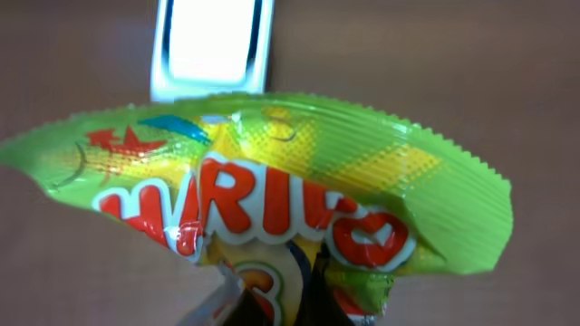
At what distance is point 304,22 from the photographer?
30.0cm

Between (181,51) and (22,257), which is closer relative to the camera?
(181,51)

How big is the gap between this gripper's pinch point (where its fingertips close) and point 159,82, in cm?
18.3

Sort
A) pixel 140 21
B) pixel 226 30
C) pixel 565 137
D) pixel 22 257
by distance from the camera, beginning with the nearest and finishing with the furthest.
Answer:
pixel 226 30 → pixel 22 257 → pixel 565 137 → pixel 140 21

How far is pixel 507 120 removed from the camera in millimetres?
265

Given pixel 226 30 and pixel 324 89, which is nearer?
pixel 226 30

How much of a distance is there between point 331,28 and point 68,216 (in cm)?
29.6

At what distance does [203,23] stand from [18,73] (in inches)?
8.49

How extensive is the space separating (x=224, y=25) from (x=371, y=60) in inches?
5.77

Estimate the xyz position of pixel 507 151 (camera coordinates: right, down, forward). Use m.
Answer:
(0.194, -0.009, 0.256)

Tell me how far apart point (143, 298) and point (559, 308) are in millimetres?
315

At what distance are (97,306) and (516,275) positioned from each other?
324 mm

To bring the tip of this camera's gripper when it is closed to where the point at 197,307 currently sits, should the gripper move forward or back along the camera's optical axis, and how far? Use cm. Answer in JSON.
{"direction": "forward", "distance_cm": 12.4}

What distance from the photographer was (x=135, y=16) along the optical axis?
11.99 inches

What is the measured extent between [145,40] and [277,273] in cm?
30.7

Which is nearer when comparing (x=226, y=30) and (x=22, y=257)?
(x=226, y=30)

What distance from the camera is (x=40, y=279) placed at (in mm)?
230

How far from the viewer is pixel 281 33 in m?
0.296

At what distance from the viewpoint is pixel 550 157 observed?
0.255 meters

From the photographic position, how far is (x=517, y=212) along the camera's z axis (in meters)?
0.241

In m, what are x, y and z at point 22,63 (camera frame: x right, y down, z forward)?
(-0.263, -0.097, 0.289)

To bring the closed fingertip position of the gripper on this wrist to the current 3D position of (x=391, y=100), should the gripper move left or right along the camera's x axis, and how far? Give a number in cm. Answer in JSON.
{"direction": "right", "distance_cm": 9.7}

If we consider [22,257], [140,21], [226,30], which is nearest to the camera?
[226,30]

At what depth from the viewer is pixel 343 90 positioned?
0.276 m

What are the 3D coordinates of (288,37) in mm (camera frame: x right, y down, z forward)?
(1, -125, 295)

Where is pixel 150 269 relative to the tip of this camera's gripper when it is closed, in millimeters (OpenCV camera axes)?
(-107, 50, 136)

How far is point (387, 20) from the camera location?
0.983ft
